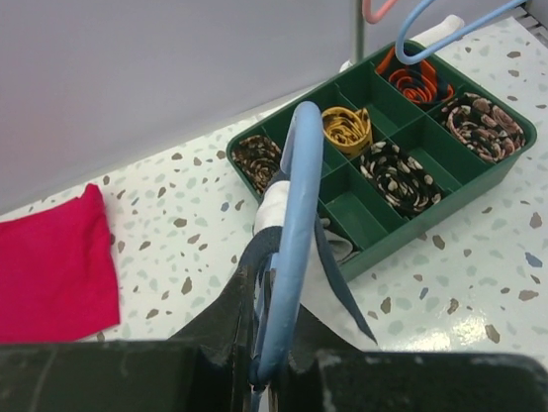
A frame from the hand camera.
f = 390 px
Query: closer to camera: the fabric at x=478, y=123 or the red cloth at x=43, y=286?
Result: the fabric
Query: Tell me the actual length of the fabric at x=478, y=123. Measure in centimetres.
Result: 9.5 centimeters
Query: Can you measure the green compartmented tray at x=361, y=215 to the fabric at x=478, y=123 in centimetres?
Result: 18.4 centimeters
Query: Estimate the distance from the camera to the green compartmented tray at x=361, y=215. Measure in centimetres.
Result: 51.9 centimeters
